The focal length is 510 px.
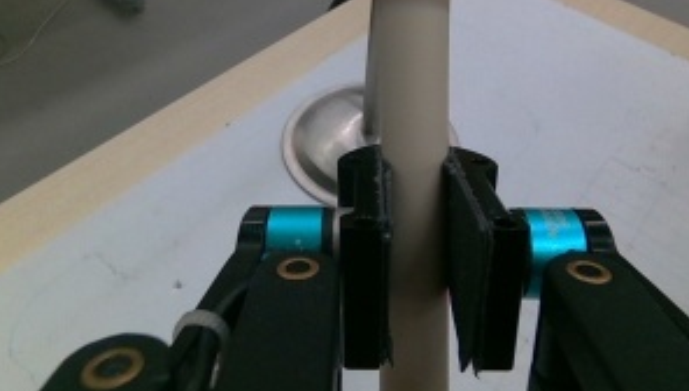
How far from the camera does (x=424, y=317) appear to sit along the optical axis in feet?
0.332

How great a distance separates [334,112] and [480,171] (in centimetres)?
35.6

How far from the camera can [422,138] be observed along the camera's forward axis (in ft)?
0.305

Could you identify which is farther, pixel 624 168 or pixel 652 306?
pixel 624 168

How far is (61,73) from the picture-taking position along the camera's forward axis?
139.7 cm

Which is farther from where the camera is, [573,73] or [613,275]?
[573,73]

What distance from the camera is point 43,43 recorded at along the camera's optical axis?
1468 millimetres

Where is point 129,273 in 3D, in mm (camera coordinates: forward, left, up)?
(348, 144, -52)

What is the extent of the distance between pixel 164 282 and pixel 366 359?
11.51 inches

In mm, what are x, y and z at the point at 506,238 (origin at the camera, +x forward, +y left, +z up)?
(75, -24, -6)

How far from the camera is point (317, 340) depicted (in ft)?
0.184

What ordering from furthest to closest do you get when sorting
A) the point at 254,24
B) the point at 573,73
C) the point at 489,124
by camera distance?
the point at 254,24
the point at 573,73
the point at 489,124

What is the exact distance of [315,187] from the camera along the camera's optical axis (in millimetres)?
392

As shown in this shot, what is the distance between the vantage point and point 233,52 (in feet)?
4.882

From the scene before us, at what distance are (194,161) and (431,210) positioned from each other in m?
0.342

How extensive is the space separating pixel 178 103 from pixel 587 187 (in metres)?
0.363

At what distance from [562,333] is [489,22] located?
542 mm

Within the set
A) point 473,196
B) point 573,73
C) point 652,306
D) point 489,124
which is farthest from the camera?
point 573,73

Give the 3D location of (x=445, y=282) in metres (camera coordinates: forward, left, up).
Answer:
(0.101, -0.020, -0.017)

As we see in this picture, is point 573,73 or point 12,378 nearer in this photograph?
point 12,378

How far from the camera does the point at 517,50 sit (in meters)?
0.517

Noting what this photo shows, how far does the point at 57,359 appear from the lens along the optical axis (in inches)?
12.30
